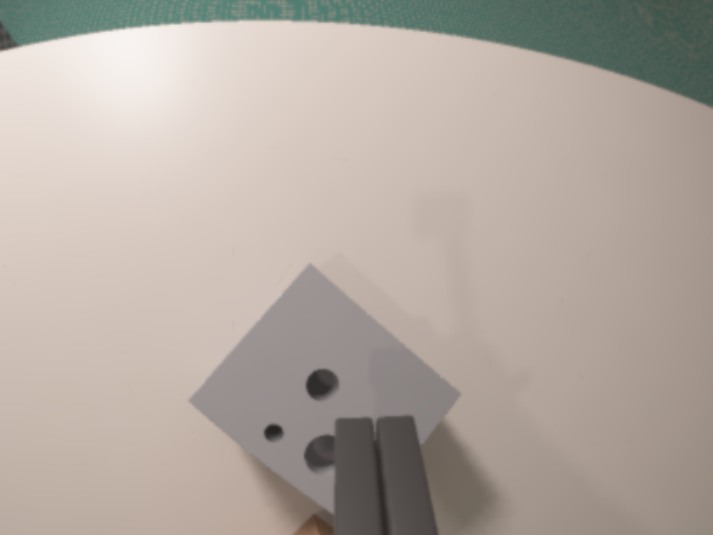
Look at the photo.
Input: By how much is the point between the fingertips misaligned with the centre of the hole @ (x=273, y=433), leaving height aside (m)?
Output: around 0.040 m
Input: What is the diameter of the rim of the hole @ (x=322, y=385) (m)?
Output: around 0.018 m
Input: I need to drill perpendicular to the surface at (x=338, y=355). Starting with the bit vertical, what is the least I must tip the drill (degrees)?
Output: around 0 degrees
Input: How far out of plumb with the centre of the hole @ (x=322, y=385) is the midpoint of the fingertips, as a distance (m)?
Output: around 0.012 m
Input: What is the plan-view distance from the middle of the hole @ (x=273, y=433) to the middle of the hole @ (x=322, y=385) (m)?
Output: around 0.038 m
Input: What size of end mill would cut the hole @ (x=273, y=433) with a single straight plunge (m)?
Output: around 0.011 m
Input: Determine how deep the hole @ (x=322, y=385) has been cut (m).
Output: around 0.025 m
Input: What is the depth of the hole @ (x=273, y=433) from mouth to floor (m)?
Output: around 0.020 m
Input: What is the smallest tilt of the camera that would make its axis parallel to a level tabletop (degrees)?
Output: around 75 degrees
